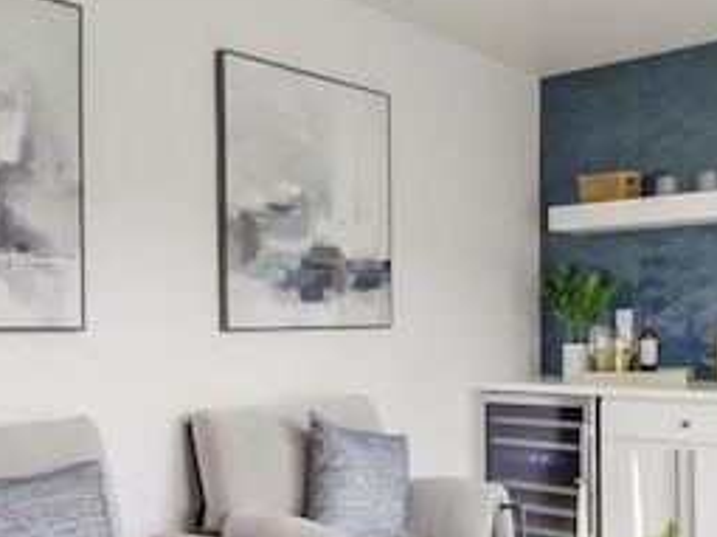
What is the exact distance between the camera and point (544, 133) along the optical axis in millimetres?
5024

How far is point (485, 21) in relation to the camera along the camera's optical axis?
162 inches

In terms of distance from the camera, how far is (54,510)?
7.53ft

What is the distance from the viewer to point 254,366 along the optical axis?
11.2 ft

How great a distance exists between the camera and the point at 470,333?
14.7ft

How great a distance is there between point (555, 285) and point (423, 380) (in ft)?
3.36

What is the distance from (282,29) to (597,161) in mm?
1938

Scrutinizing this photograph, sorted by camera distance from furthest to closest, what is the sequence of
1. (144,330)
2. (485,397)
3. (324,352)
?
(485,397) > (324,352) > (144,330)

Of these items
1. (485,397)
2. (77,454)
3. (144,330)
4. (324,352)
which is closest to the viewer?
(77,454)

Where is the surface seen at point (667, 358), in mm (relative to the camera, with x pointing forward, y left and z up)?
(4499, -1504, -442)

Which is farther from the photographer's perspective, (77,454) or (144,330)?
(144,330)

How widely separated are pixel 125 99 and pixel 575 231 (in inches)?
98.2

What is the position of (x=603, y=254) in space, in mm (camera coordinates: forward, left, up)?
(4765, -1246, 64)

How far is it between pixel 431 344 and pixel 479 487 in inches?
42.2

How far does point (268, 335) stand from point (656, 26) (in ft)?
7.24

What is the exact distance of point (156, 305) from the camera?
10.2ft

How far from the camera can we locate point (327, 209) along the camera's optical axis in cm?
371

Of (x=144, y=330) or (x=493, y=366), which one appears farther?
(x=493, y=366)

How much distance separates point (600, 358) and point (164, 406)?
2.23 metres

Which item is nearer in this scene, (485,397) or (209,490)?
(209,490)

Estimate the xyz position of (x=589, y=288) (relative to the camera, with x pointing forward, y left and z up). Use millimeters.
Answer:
(4601, -1137, -104)

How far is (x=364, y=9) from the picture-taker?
13.0ft

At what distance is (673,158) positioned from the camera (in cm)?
452
